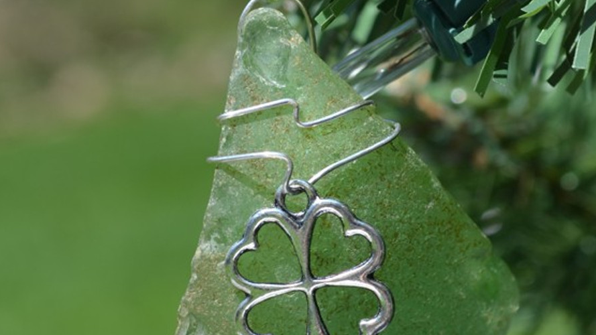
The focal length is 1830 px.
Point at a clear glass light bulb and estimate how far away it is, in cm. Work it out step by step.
Position in the image: (386, 59)
Edges: (346, 80), (427, 35)
Span in the image = √((427 − 346)² + (80 − 35)²) = 93 px
Physical span ≈ 1.0 cm
Distance = focal length × physical span ÷ span in the image = 1830 × 1.0 ÷ 93 = 19.7 cm
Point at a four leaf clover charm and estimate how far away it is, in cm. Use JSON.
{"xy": [311, 287], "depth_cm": 19.3}
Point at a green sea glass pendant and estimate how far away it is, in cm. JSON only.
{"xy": [326, 291], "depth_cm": 19.4}
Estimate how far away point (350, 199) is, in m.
0.194
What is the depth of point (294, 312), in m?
0.194
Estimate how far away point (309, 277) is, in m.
0.193
